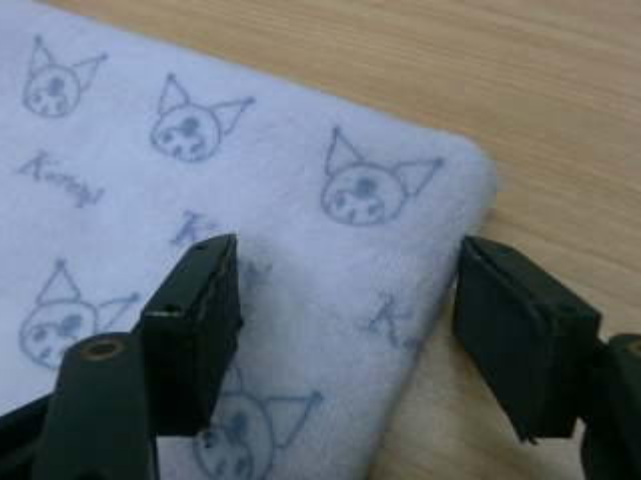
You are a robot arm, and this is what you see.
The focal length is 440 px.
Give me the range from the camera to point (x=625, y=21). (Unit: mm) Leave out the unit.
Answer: 154
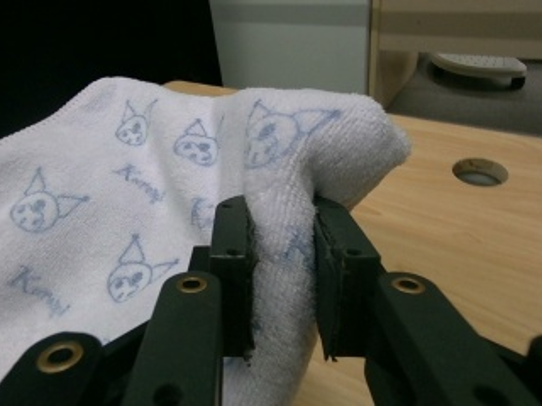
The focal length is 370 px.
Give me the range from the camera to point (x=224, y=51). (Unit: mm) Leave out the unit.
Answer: 1586
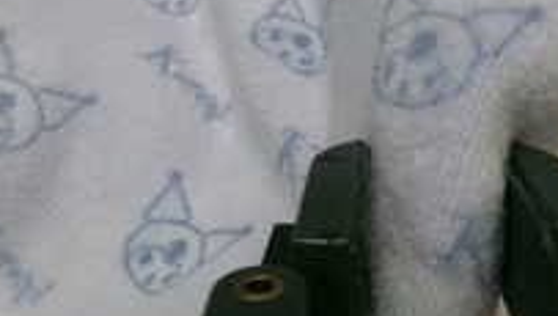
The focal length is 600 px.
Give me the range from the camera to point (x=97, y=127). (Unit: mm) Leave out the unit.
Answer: 144
